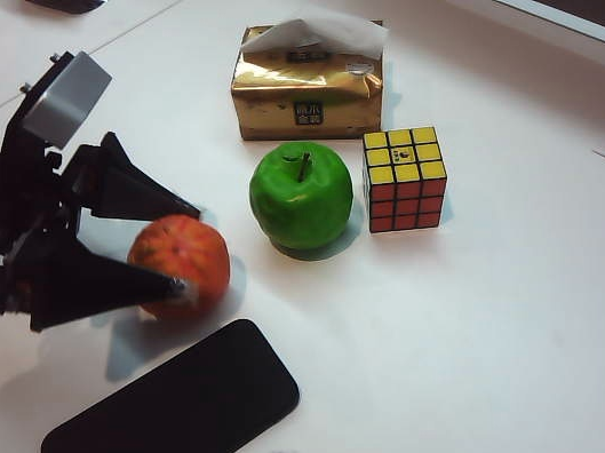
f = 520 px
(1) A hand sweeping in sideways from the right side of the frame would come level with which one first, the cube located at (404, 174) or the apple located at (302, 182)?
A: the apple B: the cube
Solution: B
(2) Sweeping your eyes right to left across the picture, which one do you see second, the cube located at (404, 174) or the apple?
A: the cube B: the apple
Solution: B
